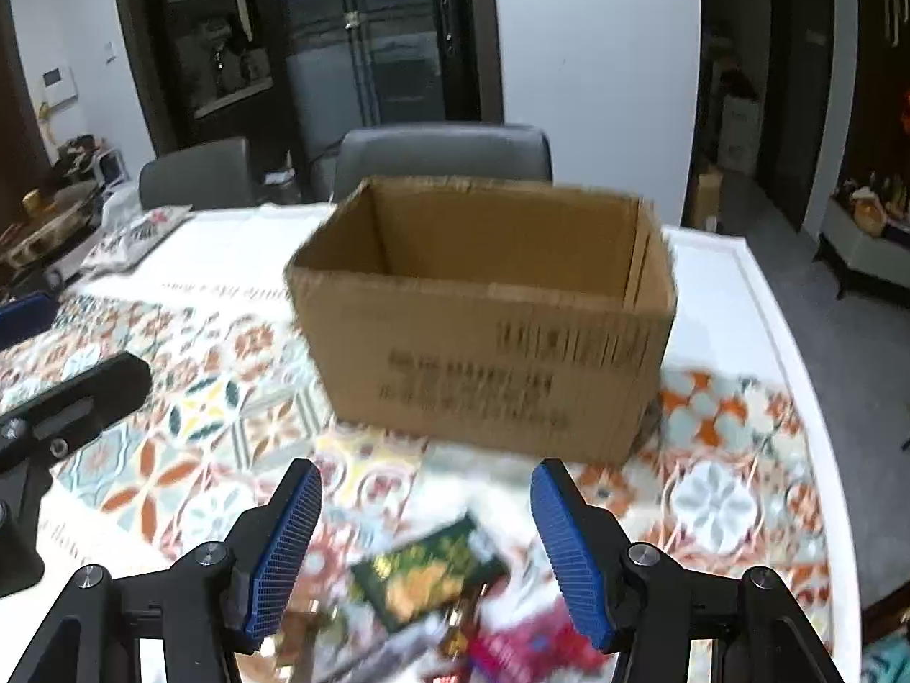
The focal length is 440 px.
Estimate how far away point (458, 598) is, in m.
0.233
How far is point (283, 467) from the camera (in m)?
0.339
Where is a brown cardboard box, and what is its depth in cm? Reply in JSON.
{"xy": [497, 314], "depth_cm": 23.3}
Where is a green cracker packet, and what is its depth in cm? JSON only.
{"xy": [409, 581], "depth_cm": 24.0}
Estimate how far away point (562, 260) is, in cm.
35.5
